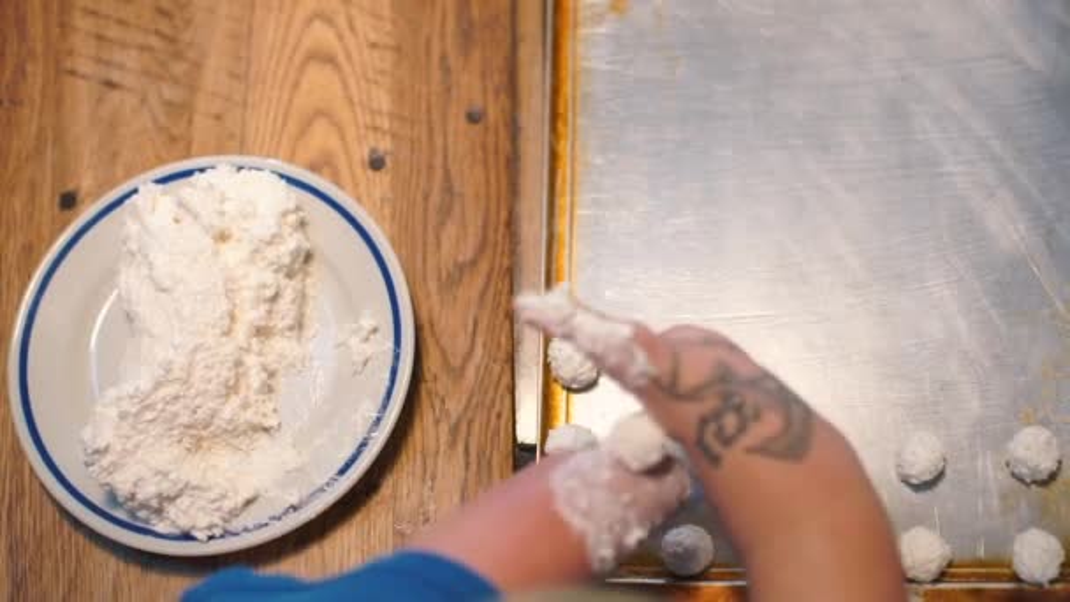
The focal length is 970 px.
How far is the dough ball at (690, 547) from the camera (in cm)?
66.2
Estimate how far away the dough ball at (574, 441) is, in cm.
67.8
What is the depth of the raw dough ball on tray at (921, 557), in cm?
65.6
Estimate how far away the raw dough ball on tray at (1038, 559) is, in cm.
65.1
